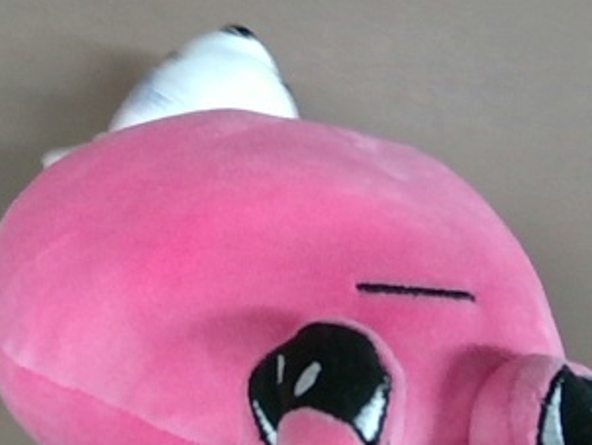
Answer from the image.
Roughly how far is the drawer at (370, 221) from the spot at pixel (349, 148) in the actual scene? I can't spot any drawer.
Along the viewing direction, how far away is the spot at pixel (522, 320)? roughly 17.6 cm
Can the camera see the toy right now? yes
